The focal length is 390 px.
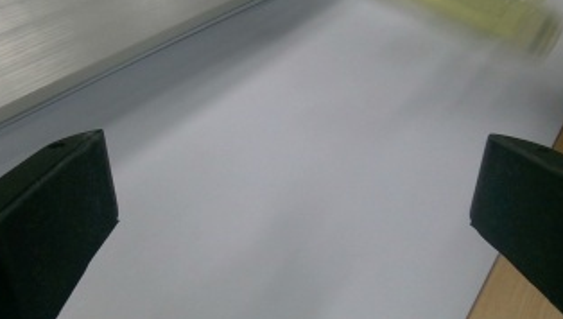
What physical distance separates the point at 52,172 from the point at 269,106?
7.61 inches

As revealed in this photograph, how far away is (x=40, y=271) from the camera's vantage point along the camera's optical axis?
67mm

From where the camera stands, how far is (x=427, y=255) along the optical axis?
0.666ft

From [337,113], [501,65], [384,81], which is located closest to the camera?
[337,113]

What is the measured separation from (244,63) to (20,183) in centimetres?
22.9

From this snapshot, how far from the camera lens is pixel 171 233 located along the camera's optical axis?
0.629 feet

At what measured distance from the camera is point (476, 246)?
210 mm

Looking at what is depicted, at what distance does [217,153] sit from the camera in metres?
0.228

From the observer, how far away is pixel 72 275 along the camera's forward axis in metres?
0.076

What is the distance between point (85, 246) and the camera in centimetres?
8.0

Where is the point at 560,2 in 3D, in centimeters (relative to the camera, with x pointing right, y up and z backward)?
(28.6, 16.1, -40.7)

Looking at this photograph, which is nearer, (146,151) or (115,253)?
(115,253)

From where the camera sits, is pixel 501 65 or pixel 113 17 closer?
pixel 113 17

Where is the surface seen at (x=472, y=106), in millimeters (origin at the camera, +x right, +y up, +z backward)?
(137, 38, -284)

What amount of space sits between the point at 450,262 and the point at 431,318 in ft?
0.112

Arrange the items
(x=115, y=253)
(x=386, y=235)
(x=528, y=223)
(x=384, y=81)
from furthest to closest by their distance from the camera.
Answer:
(x=384, y=81), (x=386, y=235), (x=115, y=253), (x=528, y=223)

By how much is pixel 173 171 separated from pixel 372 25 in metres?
0.220

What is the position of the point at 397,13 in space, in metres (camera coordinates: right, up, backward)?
(0.104, 0.132, -0.355)

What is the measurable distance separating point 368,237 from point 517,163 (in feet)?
0.419

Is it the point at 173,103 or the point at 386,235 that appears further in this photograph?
the point at 173,103

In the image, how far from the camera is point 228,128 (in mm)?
241

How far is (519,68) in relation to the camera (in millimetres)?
322

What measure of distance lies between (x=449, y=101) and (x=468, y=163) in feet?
0.189
